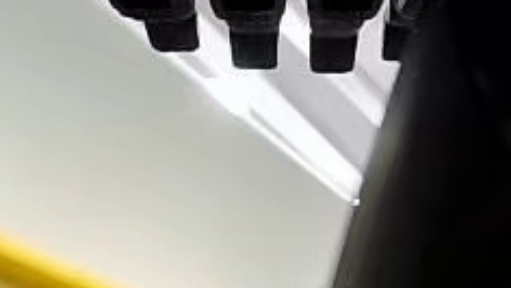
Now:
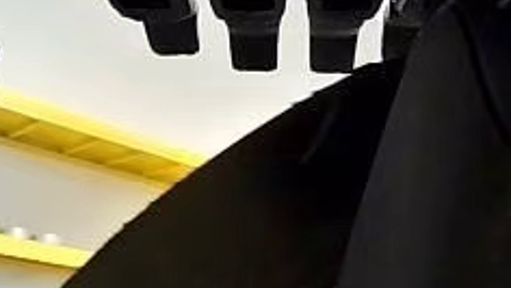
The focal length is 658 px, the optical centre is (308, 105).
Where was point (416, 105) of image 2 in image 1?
on the gripper
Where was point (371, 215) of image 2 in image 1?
on the gripper
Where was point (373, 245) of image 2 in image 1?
on the gripper
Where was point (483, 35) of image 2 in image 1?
on the gripper
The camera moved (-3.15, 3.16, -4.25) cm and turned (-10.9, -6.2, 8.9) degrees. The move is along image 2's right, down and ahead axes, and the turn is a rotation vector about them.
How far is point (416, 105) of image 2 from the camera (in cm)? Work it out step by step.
Same point in image 1: it moves with the camera, so can't triangulate
Depth by eye ≈ 6.9 cm
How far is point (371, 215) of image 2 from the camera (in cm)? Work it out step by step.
Same point in image 1: it moves with the camera, so can't triangulate
Depth by eye ≈ 7.7 cm
